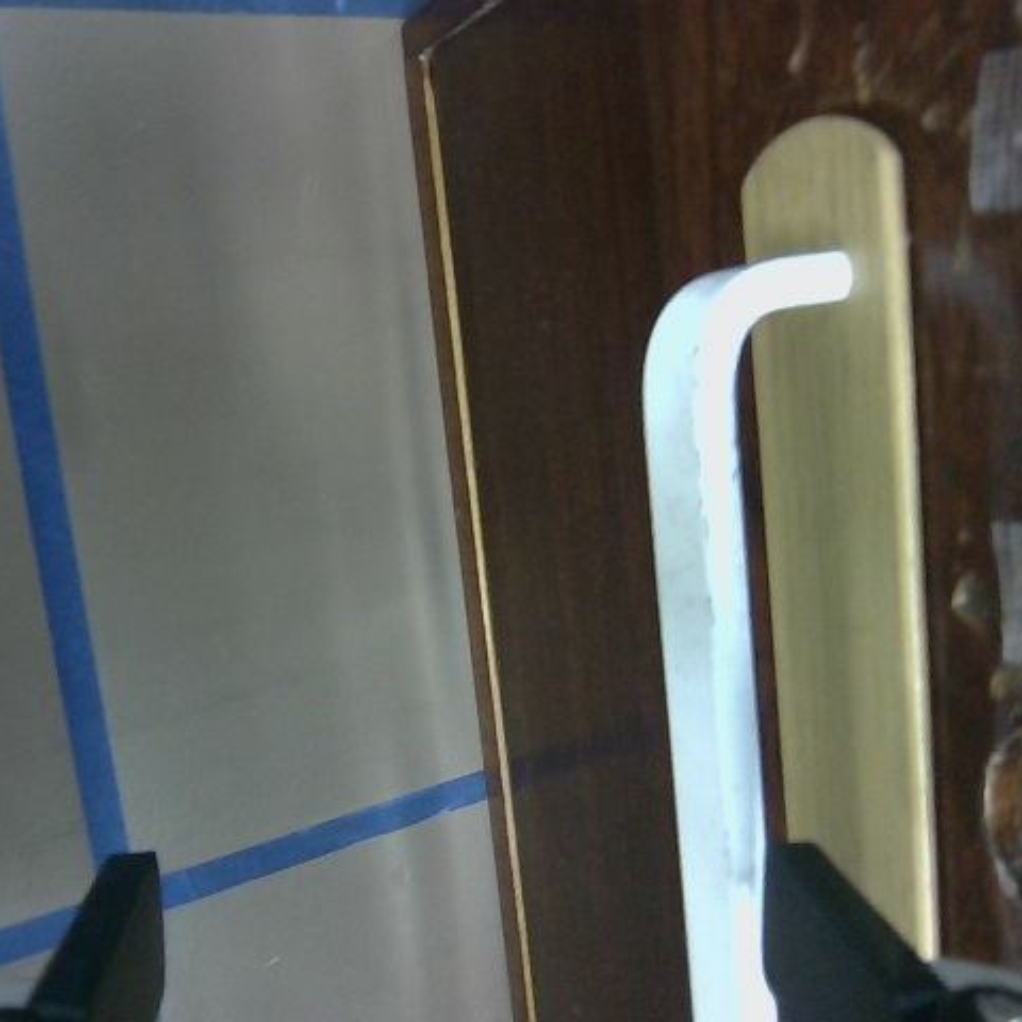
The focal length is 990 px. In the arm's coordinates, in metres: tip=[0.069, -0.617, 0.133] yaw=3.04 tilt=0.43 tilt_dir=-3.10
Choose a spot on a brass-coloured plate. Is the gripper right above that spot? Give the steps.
Brass-coloured plate: pixel (825, 190)
Spot straight below the gripper: (233, 698)
Gap right in the image ≈ 0.052 m
Gap up in the image ≈ 0.106 m
Image right, in the arm's axes = (cos(yaw), sin(yaw)) = (cos(3.04), sin(3.04)) = (-0.995, 0.101)
Image up, in the arm's axes = (-sin(yaw), cos(yaw)) = (-0.101, -0.995)
Move = gap right × image right + gap up × image up = 0.052 × (-0.995, 0.101) + 0.106 × (-0.101, -0.995) = (-0.062, -0.100) m
Goal = tip + move = (0.069, -0.617) + (-0.062, -0.100) = (0.007, -0.717) m
Distance to move = √((-0.062)² + (-0.100)²) = 0.118 m
Lined up (within 0.02 m)? 0.118 ≥ 0.02, so no
